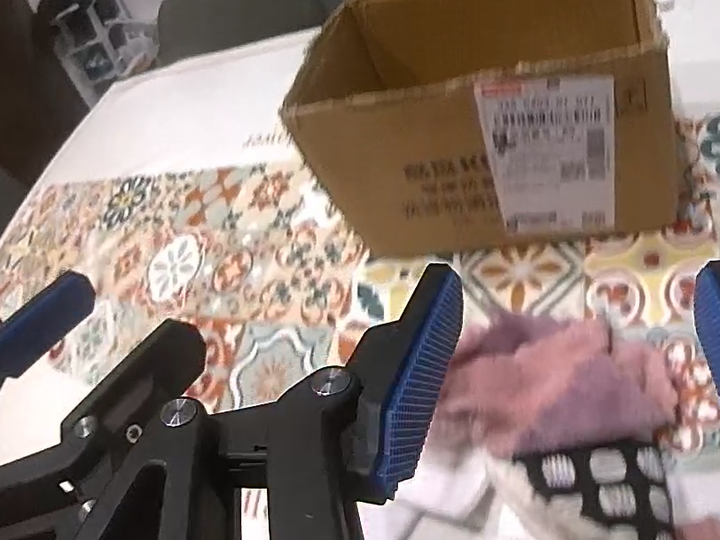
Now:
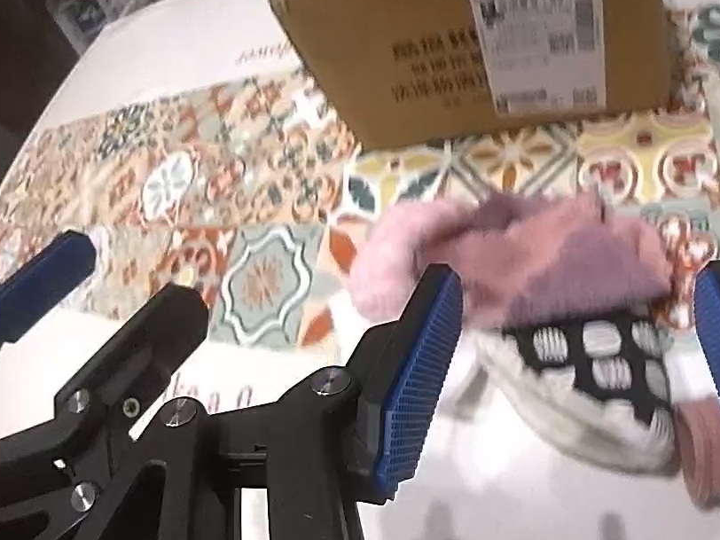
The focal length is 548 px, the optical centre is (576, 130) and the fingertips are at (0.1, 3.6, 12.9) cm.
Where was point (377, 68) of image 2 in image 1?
[388, 186]
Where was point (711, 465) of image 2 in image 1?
out of view
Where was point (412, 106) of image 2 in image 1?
[422, 222]
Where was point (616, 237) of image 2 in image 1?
[622, 367]
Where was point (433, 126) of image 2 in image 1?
[442, 240]
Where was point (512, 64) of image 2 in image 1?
[523, 188]
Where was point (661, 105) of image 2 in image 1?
[668, 225]
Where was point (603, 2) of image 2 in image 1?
[614, 134]
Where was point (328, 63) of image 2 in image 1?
[339, 177]
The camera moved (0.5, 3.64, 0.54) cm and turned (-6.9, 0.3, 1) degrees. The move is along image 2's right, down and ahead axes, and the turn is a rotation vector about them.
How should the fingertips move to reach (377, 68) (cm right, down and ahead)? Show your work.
In image 1: (388, 186)
Lens distortion: too large to triangulate
Depth ≈ 32.8 cm
Right of the camera ≈ -12.6 cm
Down from the camera ≈ -3.9 cm
Offset = (right, down, depth) − fingertips = (-12.6, -3.9, 32.8) − (0.1, 3.6, 12.9) = (-12.7, -7.5, 19.9) cm
Would the fingertips close on that exact spot? no
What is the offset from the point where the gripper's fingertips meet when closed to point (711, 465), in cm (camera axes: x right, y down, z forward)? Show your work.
In image 1: out of view, so can't triangulate
Depth ≈ 19.5 cm
Right of the camera ≈ 5.7 cm
Down from the camera ≈ 14.2 cm
Offset = (right, down, depth) − fingertips = (5.7, 14.2, 19.5) − (0.1, 3.6, 12.9) = (5.6, 10.6, 6.6) cm
Would the fingertips close on that exact spot? no
